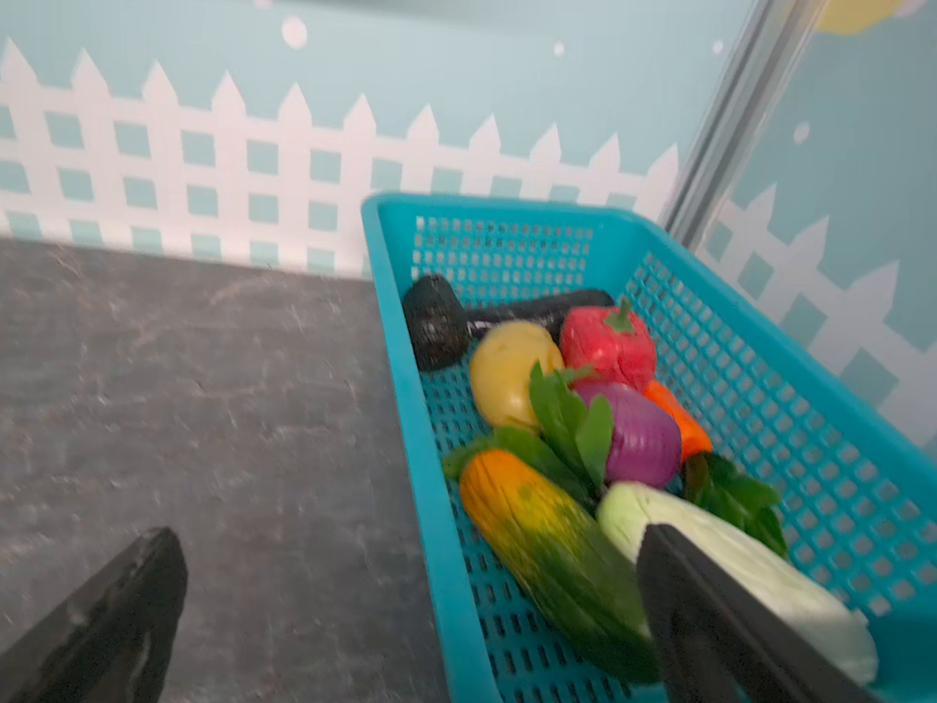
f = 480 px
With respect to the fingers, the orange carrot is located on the right.
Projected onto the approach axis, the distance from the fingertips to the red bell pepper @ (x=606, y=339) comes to 22.6 cm.
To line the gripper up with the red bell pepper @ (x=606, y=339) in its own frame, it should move 14.2 cm to the right and 9.8 cm down.
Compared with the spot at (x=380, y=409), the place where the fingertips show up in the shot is lower.
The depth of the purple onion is 28.3 cm.
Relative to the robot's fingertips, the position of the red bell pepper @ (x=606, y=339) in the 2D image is higher.
